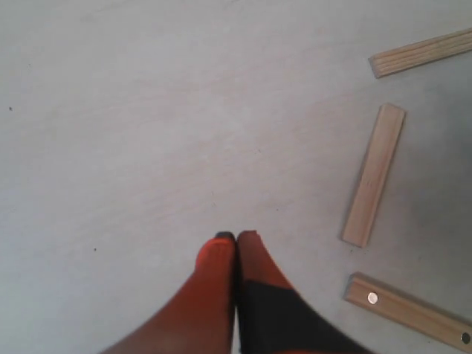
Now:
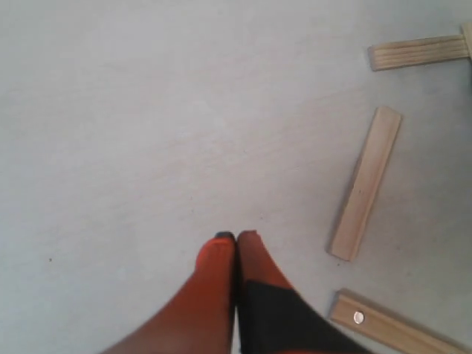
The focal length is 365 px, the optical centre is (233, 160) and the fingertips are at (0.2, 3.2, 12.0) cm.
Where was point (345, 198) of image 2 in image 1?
[355, 189]
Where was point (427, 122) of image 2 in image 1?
[430, 116]
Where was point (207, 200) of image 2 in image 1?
[226, 195]
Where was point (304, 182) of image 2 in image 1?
[315, 176]
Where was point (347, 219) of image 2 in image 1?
[357, 208]
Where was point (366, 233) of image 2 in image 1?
[376, 221]
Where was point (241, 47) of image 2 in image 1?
[252, 59]
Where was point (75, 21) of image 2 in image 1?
[109, 45]
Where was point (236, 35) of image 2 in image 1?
[247, 48]
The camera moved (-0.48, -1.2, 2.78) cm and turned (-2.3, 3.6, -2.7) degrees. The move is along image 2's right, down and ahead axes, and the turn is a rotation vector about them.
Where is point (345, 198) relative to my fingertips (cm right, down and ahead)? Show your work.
In image 1: (355, 189)
Lens distortion: small
With the camera's turn undone = (355, 189) rotated by (2.3, -3.6, 2.7) degrees = (329, 179)
Shift in y = 179 - 198 = -19 px
Pixels from centre = 179 - 160 = 19 px
Depth = (focal length * move down - pixels from centre * move ahead) / shift = (365 * (-1.2) - 19 * 2.78) / (-19) = (-438 - 52.82) / (-19) = -490.82 / (-19) = 25.8 cm
Right of the camera = (x - centre x) * depth / focal length = (345 - 233) * 25.8 / 365 = 7.9 cm
Down from the camera = (y - centre y) * depth / focal length = (198 - 160) * 25.8 / 365 = 2.7 cm
From the fingertips = (right, down, depth) - fingertips = (7.9, 2.7, 25.8) - (0.2, 3.2, 12.0) = (7.7, -0.5, 13.8) cm
If I closed now, would that point be between the fingertips? no
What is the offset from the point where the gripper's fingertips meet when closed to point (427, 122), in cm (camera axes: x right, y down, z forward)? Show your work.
In image 1: (430, 116)
Lens distortion: small
With the camera's turn undone = (430, 116) rotated by (2.3, -3.6, 2.7) degrees = (404, 111)
Shift in x = 404 - 427 = -23 px
Pixels from centre = 404 - 233 = 171 px
Depth = (focal length * move right - pixels from centre * move ahead) / shift = (365 * (-0.48) - 171 * 2.78) / (-23) = (-175.2 - 475.38) / (-23) = -650.58 / (-23) = 28.3 cm
Right of the camera = (x - centre x) * depth / focal length = (427 - 233) * 28.3 / 365 = 15.0 cm
Down from the camera = (y - centre y) * depth / focal length = (122 - 160) * 28.3 / 365 = -2.9 cm
From the fingertips = (right, down, depth) - fingertips = (15.0, -2.9, 28.3) - (0.2, 3.2, 12.0) = (14.8, -6.1, 16.3) cm
If I closed now, would that point be between the fingertips? no
